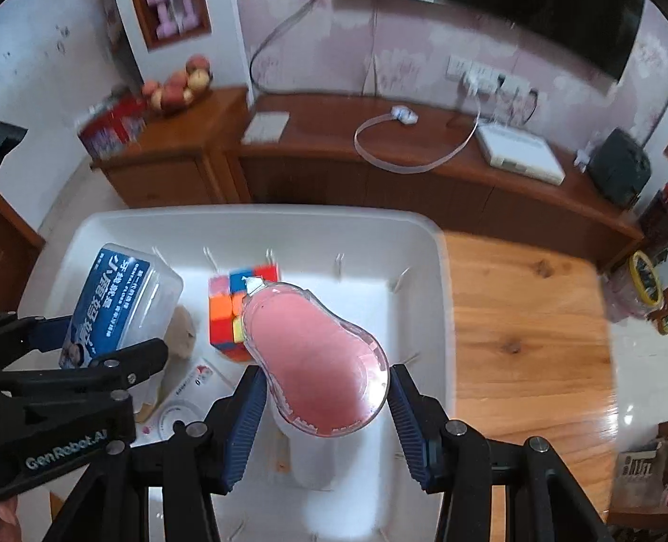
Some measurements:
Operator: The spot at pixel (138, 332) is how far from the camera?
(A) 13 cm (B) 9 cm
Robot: A
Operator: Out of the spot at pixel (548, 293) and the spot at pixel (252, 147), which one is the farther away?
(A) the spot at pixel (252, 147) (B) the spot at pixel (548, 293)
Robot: A
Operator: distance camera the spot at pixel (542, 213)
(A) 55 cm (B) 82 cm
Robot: B
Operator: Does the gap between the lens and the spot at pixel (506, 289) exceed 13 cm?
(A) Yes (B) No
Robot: A
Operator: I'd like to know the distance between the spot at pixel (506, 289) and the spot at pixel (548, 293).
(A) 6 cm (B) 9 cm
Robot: A
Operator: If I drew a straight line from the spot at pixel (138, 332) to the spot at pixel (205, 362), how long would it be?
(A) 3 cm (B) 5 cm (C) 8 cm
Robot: C
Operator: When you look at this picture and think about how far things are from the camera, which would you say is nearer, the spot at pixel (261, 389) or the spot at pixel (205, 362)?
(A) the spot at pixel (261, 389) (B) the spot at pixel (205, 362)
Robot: A
